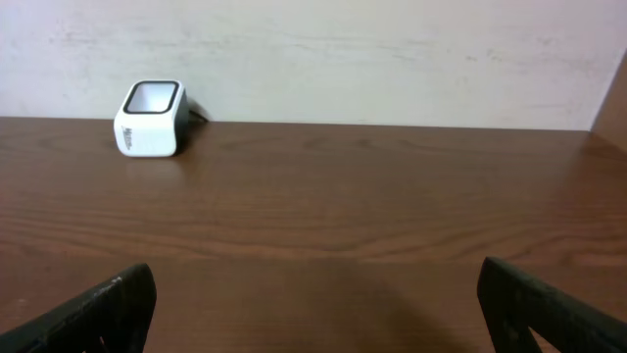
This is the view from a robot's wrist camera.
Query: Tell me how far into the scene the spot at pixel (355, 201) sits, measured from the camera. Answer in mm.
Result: It's 405 millimeters away.
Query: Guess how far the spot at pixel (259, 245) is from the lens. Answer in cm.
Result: It's about 33.8 centimeters away.
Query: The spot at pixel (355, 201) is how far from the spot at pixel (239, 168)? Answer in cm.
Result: Around 18.1 centimeters.
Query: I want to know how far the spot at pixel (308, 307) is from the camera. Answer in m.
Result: The camera is 0.275 meters from the spot at pixel (308, 307).
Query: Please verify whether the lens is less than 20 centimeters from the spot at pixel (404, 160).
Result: No
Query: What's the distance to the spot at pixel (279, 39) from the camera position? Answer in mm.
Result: I'd say 537 millimeters.
